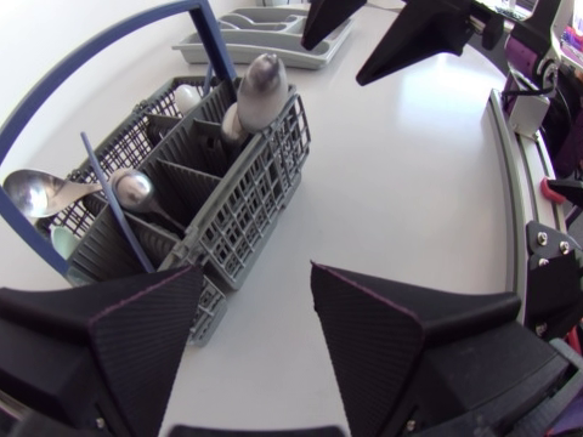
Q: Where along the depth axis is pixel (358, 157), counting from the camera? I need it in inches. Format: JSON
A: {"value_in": 12.7}
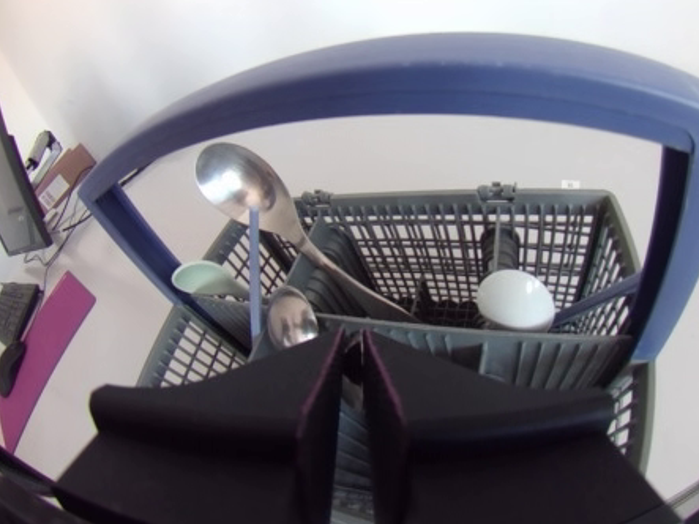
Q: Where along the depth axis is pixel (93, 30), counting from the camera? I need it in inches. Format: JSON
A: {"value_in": 30.1}
